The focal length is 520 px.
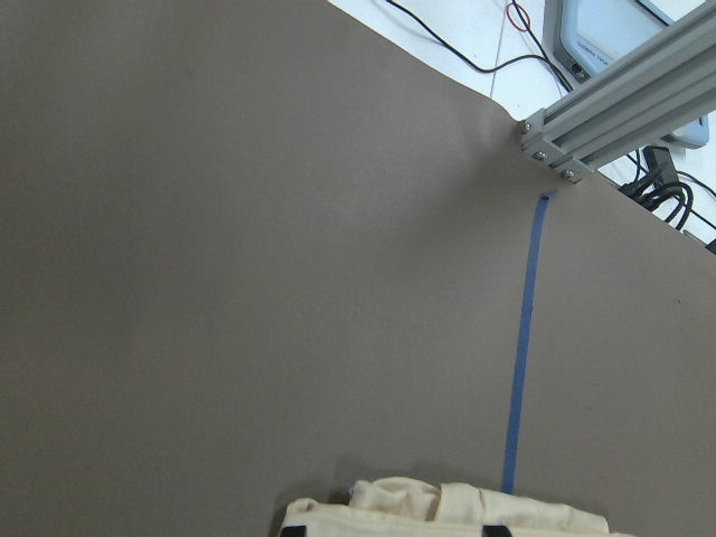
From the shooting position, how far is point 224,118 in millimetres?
313

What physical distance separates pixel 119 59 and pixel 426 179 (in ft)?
0.688

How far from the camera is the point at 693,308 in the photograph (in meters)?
0.498

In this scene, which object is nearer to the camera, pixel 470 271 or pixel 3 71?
pixel 3 71

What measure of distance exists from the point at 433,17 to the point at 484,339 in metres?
0.410

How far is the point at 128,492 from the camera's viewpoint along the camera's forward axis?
237mm

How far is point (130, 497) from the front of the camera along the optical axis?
236mm

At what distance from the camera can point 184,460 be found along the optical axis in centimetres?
25.1

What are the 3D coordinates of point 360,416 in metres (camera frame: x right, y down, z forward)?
(0.001, 0.084, 0.302)

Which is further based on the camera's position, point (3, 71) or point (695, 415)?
point (695, 415)

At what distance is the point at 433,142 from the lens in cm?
39.1

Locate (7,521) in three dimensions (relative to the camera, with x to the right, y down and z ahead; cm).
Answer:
(-14.5, 10.3, 21.3)

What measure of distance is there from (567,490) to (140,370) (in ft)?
0.959

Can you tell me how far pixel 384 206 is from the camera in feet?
1.156

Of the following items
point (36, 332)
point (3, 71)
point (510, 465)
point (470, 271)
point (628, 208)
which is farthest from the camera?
point (628, 208)

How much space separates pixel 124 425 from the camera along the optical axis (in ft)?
0.798

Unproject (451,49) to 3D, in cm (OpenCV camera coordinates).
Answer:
(10.6, -25.3, 59.3)

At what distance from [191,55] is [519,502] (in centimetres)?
33.8

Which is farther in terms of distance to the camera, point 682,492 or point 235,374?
point 682,492

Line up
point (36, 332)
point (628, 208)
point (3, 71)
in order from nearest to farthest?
point (36, 332) → point (3, 71) → point (628, 208)

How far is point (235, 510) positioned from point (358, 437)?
77 mm

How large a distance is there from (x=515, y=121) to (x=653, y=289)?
0.202 metres

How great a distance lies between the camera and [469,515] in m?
0.300
